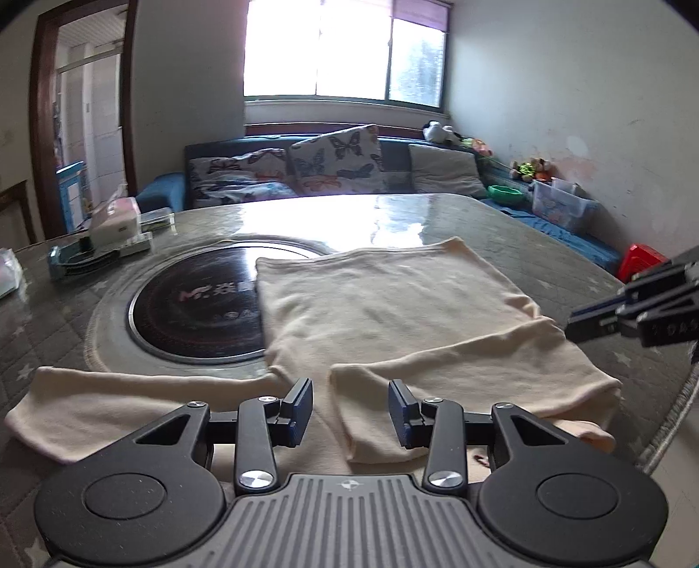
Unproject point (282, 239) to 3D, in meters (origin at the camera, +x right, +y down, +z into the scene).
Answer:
(-0.101, -0.100, 0.461)

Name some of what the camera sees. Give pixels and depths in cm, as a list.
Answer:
- cream garment (393, 306): 31.1 cm
- round black cooktop (197, 306): 30.6 cm
- quilted table (526, 244): 52.2 cm

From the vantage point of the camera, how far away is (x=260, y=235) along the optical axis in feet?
1.539

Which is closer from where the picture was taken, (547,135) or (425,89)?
(547,135)

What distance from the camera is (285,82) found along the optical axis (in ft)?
7.642

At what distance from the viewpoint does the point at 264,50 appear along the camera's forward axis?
2081mm

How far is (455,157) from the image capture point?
2226mm

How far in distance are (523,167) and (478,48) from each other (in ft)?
4.428

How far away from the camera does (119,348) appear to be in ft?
0.787

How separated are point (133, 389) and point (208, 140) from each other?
6.931 ft

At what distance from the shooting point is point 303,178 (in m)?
1.925

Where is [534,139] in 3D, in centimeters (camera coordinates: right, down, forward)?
(145.4, -133.7, 202.3)

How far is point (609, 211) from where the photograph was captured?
1585 mm

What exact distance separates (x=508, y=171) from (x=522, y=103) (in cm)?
64.3

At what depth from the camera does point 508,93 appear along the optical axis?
2089mm

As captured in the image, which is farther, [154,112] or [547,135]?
[547,135]

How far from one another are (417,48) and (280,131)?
179.2 centimetres

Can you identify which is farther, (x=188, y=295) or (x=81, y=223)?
(x=81, y=223)
